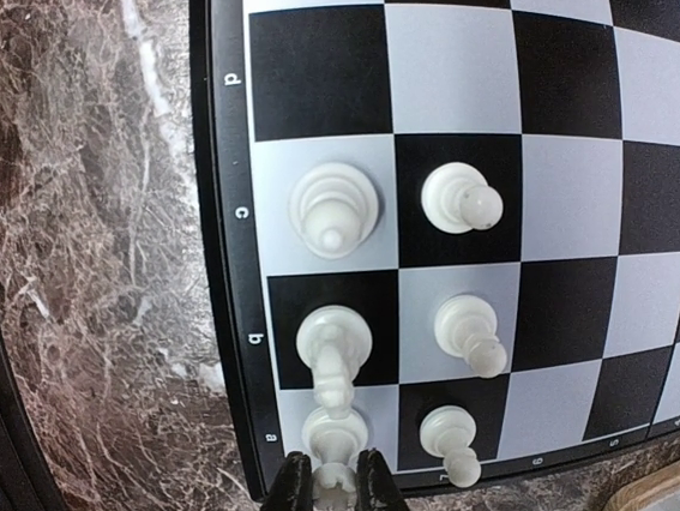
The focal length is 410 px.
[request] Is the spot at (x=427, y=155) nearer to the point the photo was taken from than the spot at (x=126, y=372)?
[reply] Yep.
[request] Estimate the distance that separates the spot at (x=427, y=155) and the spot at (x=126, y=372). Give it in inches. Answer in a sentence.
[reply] It comes to 4.5 inches.
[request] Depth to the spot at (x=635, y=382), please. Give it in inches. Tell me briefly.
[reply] About 4.2 inches.
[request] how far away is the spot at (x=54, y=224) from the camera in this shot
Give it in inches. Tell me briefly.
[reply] 4.3 inches or so.
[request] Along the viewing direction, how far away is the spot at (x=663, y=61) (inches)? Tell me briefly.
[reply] Close to 3.3 inches.
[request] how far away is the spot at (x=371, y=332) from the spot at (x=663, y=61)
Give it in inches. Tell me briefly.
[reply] About 4.5 inches.
